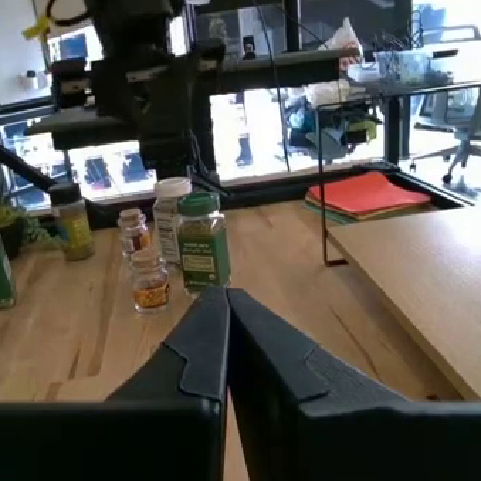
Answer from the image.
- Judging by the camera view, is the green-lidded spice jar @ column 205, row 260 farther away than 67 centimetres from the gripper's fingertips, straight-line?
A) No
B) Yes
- A) No
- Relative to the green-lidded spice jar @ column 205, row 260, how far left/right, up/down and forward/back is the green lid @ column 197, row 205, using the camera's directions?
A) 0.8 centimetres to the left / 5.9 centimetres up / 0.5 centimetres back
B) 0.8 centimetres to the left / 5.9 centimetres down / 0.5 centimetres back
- A) 0.8 centimetres to the left / 5.9 centimetres up / 0.5 centimetres back
